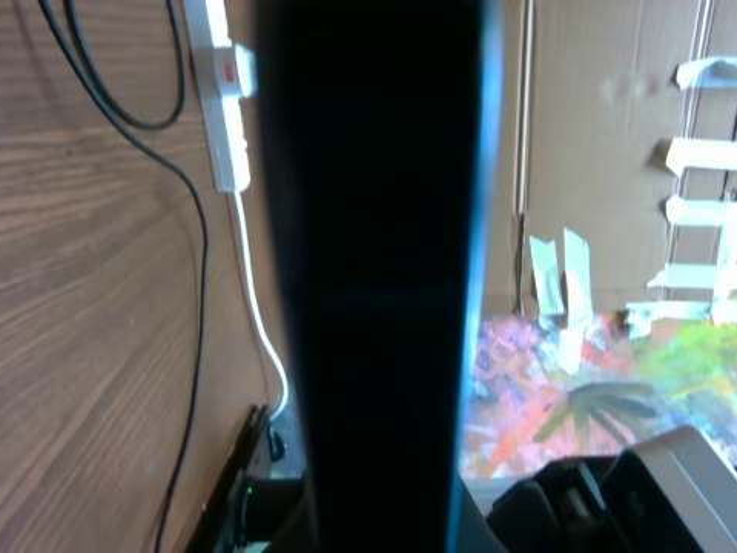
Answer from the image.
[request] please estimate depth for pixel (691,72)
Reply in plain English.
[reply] In this image, the depth of pixel (691,72) is roughly 86.8 cm.
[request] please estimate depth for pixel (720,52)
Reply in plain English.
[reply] In this image, the depth of pixel (720,52) is roughly 85.7 cm.
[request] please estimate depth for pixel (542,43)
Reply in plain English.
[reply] In this image, the depth of pixel (542,43) is roughly 86.7 cm.
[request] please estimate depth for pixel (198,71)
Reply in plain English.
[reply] In this image, the depth of pixel (198,71) is roughly 51.8 cm.
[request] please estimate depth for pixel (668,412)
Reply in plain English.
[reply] In this image, the depth of pixel (668,412) is roughly 111.0 cm.
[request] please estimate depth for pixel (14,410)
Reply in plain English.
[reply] In this image, the depth of pixel (14,410) is roughly 27.3 cm.
